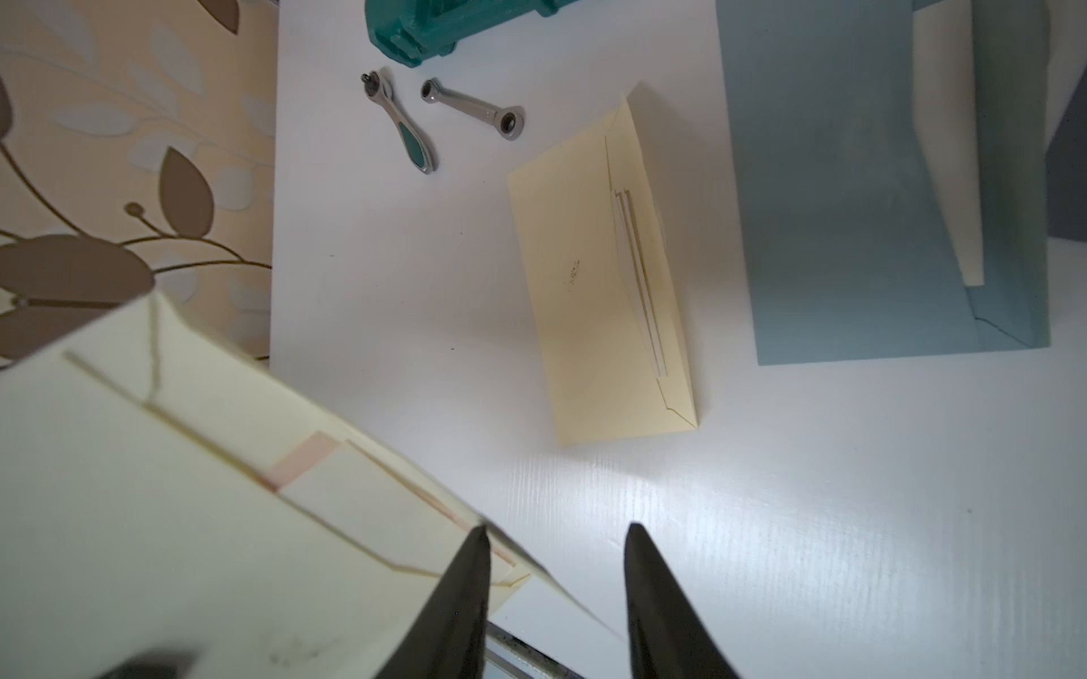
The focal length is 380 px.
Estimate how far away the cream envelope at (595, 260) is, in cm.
27.0
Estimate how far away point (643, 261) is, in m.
0.27
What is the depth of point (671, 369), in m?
0.26
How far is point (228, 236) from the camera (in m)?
0.58
